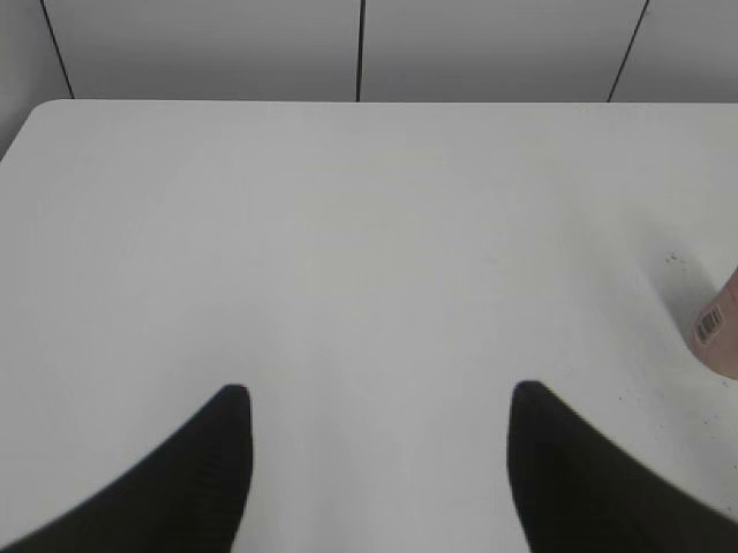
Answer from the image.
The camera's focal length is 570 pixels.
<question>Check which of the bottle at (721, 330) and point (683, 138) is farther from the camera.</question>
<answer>point (683, 138)</answer>
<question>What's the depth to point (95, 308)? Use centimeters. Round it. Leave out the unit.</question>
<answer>47</answer>
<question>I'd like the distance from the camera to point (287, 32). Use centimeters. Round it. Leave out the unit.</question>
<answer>74</answer>
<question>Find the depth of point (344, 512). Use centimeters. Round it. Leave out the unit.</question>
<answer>36</answer>
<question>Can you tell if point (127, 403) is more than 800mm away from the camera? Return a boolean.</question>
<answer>false</answer>
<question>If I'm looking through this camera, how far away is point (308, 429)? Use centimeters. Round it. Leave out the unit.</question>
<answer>40</answer>
